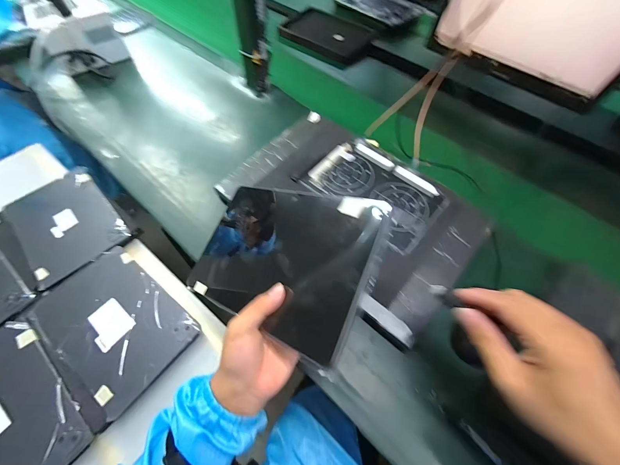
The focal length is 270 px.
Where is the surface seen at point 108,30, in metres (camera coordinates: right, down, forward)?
(-0.479, -0.479, 0.645)

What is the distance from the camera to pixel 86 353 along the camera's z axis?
0.433 meters

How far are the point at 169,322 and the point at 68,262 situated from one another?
0.250 m

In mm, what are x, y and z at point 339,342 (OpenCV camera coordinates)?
(26, 97, 240)

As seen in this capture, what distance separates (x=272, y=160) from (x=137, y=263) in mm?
331

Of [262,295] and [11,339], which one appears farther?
[11,339]

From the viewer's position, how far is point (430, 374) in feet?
1.139

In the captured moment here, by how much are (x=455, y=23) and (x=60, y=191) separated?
914mm

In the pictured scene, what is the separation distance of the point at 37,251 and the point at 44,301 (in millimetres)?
109

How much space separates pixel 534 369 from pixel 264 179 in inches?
16.16

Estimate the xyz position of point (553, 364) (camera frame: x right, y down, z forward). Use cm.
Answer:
(17.5, 9.5, 19.5)

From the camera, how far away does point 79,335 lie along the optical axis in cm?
44.7

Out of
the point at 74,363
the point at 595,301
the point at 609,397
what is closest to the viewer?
the point at 609,397

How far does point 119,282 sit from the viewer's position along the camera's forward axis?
19.50 inches

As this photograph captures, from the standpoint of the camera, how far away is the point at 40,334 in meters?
0.455

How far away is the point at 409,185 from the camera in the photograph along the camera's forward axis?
45.6cm

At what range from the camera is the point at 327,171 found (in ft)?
1.563

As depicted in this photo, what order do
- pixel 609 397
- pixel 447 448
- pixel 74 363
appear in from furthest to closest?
1. pixel 74 363
2. pixel 447 448
3. pixel 609 397

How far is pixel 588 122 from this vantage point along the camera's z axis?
26.11 inches

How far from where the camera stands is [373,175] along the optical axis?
470 millimetres

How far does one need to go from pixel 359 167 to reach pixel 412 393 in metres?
0.347

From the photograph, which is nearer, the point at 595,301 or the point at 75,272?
the point at 595,301

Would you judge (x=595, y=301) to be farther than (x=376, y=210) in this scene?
Yes
